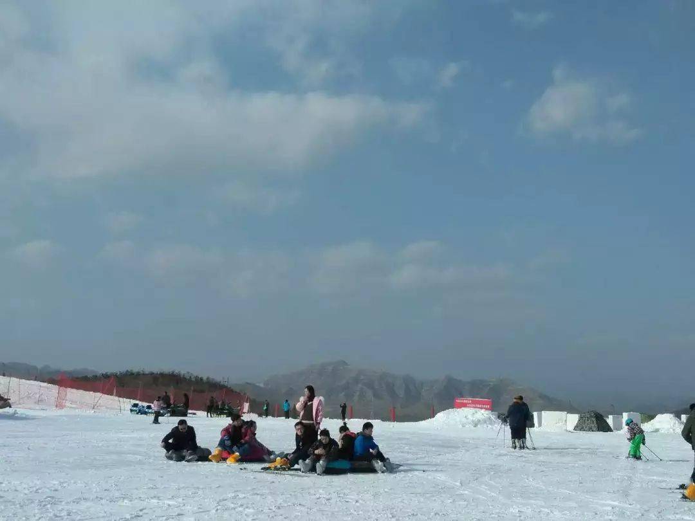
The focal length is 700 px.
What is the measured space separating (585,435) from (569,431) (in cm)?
491

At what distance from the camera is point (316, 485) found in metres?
11.3

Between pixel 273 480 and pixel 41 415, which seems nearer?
pixel 273 480

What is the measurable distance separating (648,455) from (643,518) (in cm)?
1319

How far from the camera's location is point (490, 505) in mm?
9906

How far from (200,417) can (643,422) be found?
26797 mm

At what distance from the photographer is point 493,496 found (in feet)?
35.6

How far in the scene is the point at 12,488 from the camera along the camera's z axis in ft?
30.9

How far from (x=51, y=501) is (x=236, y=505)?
7.41 ft

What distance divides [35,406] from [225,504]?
35.0 meters

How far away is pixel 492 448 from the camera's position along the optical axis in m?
21.6

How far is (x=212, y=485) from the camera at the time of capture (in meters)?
10.7

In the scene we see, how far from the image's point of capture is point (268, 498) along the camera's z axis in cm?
966

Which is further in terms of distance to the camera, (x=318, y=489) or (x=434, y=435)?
(x=434, y=435)

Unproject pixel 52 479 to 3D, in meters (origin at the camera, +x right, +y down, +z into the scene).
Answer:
(-4.49, 3.34, 10.59)

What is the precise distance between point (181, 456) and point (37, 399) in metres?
32.3

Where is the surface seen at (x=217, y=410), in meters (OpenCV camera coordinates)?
(-7.47, 8.61, 39.88)

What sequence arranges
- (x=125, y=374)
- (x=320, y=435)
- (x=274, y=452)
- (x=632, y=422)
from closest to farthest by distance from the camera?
(x=320, y=435) < (x=274, y=452) < (x=632, y=422) < (x=125, y=374)

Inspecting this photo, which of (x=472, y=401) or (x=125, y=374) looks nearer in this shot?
(x=472, y=401)

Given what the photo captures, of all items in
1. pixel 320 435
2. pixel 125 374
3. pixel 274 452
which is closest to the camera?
pixel 320 435

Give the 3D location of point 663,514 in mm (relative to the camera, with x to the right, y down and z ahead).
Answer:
(4313, 3478, 9508)

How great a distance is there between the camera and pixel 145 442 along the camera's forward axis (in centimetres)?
1900

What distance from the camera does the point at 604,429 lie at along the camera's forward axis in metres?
38.6
